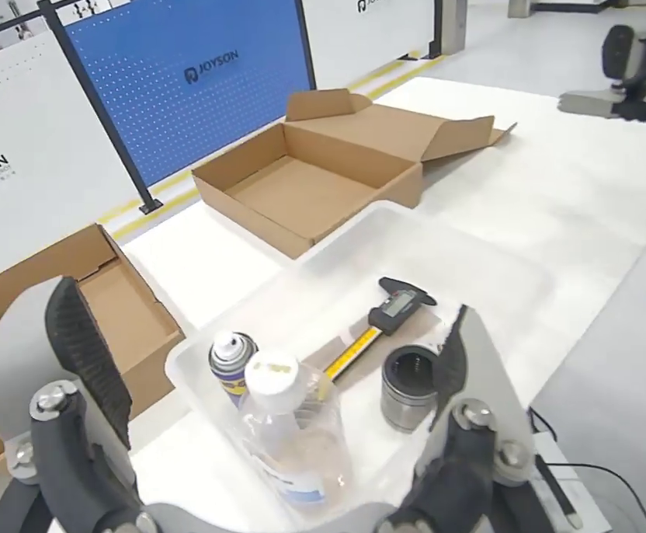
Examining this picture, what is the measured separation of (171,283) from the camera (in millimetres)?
532

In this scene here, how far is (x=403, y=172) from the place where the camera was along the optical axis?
53.7 centimetres

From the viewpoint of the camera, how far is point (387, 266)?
1.613 feet

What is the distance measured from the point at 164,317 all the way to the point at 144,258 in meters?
0.170

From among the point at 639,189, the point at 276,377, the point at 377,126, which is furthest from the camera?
the point at 377,126

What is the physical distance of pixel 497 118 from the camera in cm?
76.3

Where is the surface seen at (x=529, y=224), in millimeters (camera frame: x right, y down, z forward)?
(275, -56, 528)

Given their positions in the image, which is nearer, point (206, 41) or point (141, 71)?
point (141, 71)

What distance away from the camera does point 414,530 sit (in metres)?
0.060

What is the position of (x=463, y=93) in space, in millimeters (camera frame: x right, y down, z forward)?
(309, -380, 872)

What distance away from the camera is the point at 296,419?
196mm

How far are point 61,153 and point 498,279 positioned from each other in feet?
7.740

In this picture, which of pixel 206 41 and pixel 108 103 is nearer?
pixel 108 103

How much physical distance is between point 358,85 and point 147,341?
11.142 feet

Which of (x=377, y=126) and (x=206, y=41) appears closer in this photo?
(x=377, y=126)

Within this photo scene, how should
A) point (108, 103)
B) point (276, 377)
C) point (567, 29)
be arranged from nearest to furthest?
point (276, 377) < point (108, 103) < point (567, 29)

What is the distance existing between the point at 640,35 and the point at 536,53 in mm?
3600

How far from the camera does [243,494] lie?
1.012 feet

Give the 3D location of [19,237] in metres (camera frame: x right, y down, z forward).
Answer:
(-1.770, -0.182, 1.964)

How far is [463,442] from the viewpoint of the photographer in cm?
8.1

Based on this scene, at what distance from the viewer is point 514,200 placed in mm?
568

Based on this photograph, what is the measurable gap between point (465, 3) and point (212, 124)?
9.026ft

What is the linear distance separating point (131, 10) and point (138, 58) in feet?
0.759
